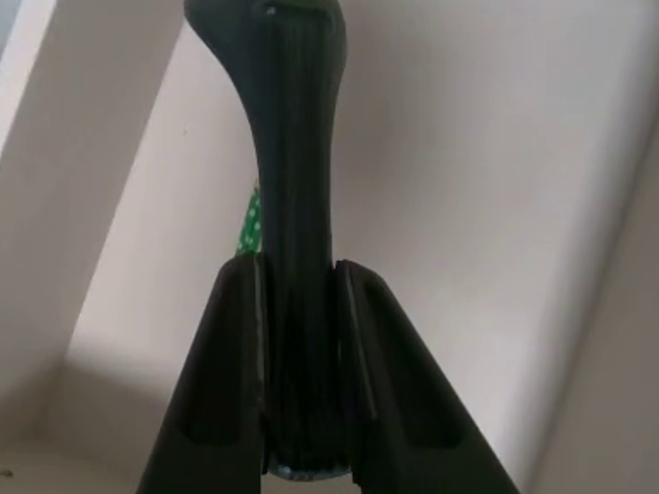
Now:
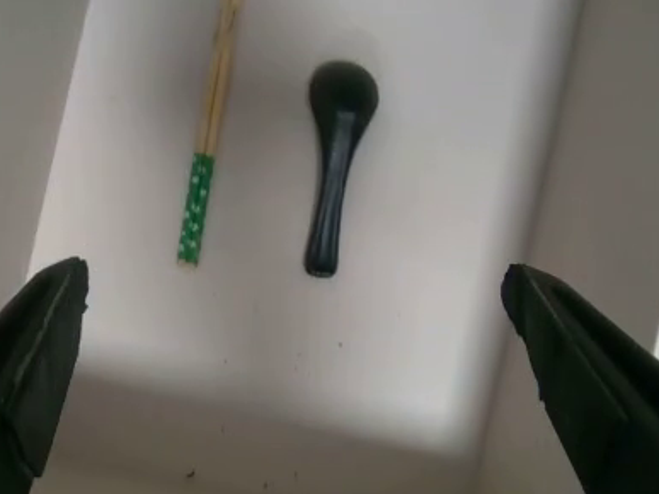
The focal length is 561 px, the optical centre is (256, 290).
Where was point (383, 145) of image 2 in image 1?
[445, 194]
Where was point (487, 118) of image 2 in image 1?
[559, 175]
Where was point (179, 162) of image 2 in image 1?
[240, 194]
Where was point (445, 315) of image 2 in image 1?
[493, 374]
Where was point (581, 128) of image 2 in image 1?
[656, 192]
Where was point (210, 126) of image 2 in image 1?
hidden
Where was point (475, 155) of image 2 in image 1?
[542, 213]
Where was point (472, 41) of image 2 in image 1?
[548, 97]
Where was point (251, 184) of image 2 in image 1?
hidden
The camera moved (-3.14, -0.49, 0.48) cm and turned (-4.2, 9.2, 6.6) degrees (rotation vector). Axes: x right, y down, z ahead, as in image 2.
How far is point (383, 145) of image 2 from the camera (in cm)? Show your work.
Same point in image 1: (445, 194)
Lens distortion: small
With the camera's turn undone = (445, 194) rotated by (4.2, -9.2, -6.6) degrees = (337, 140)
Disparity in x = 337 − 383 = -46 px
Pixels from centre = 337 − 256 = 81 px
Depth = (focal length × move right − pixels from centre × move ahead) / disparity = (561 × (-3.14) − 81 × 0.48) / (-46) = (-1761.54 − 38.88) / (-46) = -1800.42 / (-46) = 39.1 cm
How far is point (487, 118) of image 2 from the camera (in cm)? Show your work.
Same point in image 1: (559, 175)
Lens distortion: small
With the camera's turn undone = (559, 175) rotated by (4.2, -9.2, -6.6) degrees = (439, 113)
Disparity in x = 439 − 487 = -48 px
Pixels from centre = 439 − 256 = 183 px
Depth = (focal length × move right − pixels from centre × move ahead) / disparity = (561 × (-3.14) − 183 × 0.48) / (-48) = (-1761.54 − 87.84) / (-48) = -1849.38 / (-48) = 38.5 cm
